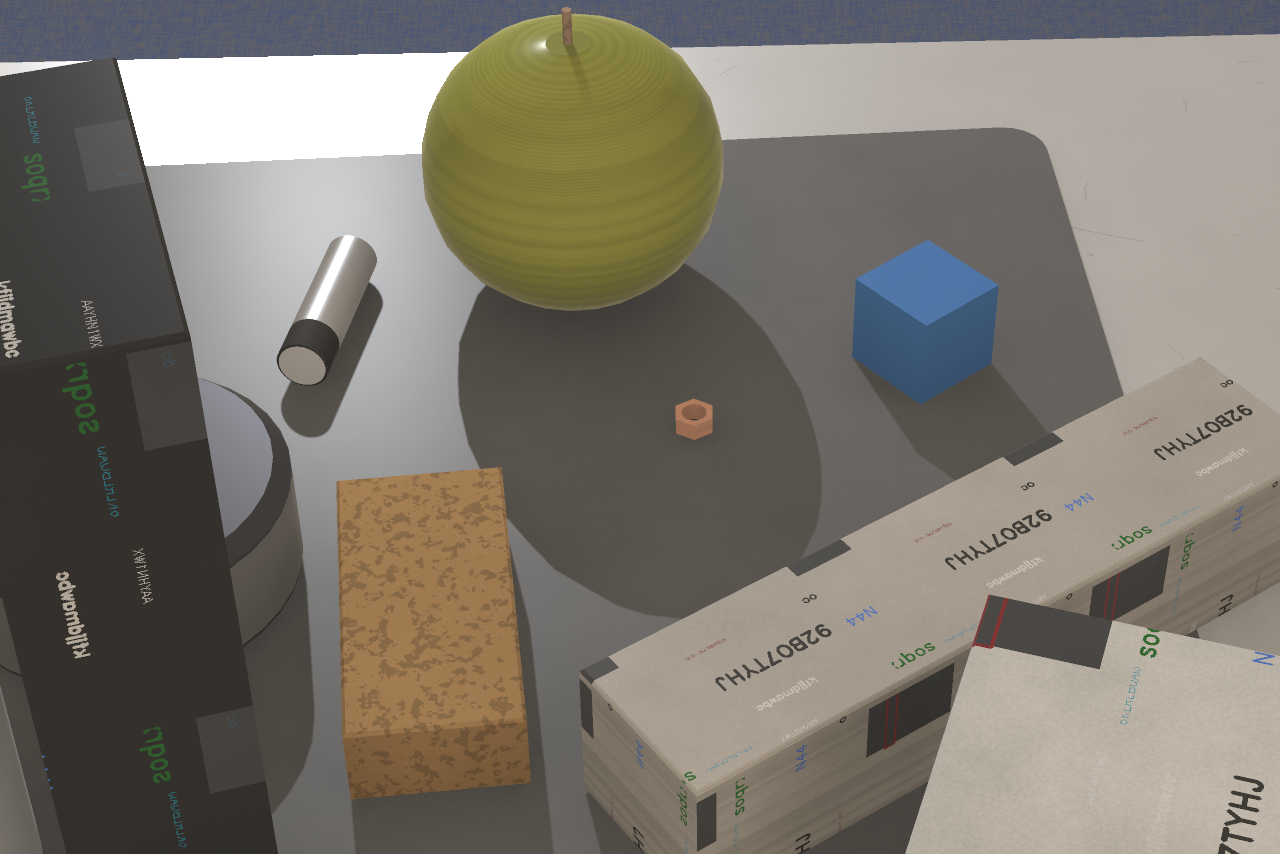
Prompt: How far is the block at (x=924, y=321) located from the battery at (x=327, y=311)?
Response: It comes to 6.3 inches.

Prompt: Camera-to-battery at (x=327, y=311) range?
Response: Roughly 27.0 inches.

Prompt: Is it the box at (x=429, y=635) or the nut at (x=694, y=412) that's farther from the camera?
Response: The nut is the more distant one.

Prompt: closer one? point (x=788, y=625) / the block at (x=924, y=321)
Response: It's point (x=788, y=625).

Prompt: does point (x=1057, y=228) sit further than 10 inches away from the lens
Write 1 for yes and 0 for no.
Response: 1

